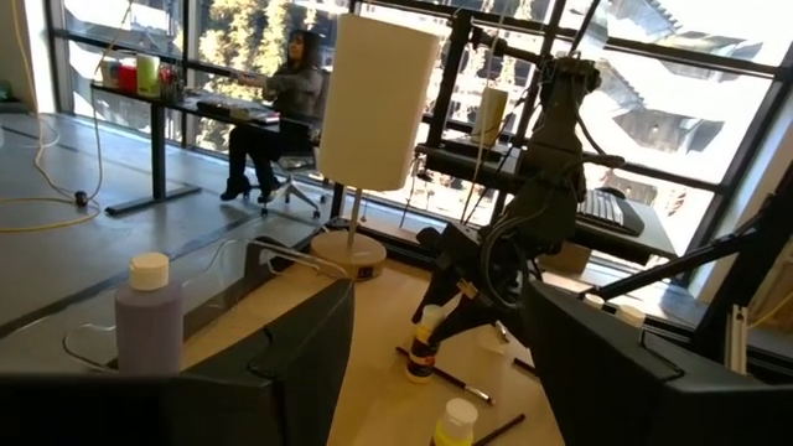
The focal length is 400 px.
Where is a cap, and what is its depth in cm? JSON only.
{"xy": [146, 264], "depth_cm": 32.0}
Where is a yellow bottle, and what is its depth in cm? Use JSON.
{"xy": [423, 352], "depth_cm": 48.2}
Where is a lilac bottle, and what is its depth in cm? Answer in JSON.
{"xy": [150, 317], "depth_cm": 31.8}
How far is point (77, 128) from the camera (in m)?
3.816
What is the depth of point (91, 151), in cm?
334.1
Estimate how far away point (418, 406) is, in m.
0.463
